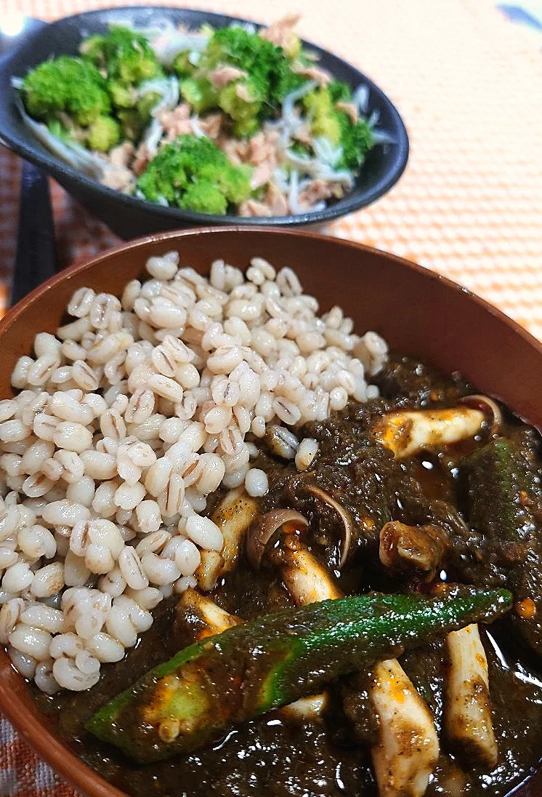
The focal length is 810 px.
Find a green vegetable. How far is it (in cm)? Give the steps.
Position in the image: (274, 666)
Edge pixels: (90, 730), (507, 593)
Apparent size = √((507 − 90)² + (730 − 593)²) = 439 px
Physical size ≈ 9.1 cm
Distance from the camera = focal length × physical size / apparent size = 810 × 9.1 / 439 = 16.8 cm
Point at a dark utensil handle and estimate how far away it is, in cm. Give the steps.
Position in the image: (33, 234)
Edge pixels: (25, 295), (36, 167)
Apparent size = √((36 − 25)² + (295 − 167)²) = 128 px
Physical size ≈ 4.0 cm
Distance from the camera = focal length × physical size / apparent size = 810 × 4.0 / 128 = 25.3 cm
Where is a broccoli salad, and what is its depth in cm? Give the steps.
Position in the image: (203, 118)
Edge pixels: (19, 92), (391, 140)
Apparent size = √((391 − 19)² + (140 − 92)²) = 375 px
Physical size ≈ 13.1 cm
Distance from the camera = focal length × physical size / apparent size = 810 × 13.1 / 375 = 28.3 cm
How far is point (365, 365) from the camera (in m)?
0.232
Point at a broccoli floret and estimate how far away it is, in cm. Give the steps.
Position in the image: (193, 174)
Edge pixels: (146, 169), (249, 185)
Apparent size = √((249 − 146)² + (185 − 169)²) = 104 px
Physical size ≈ 3.3 cm
Distance from the camera = focal length × physical size / apparent size = 810 × 3.3 / 104 = 25.7 cm
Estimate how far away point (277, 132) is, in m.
0.292
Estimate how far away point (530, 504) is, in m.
0.200
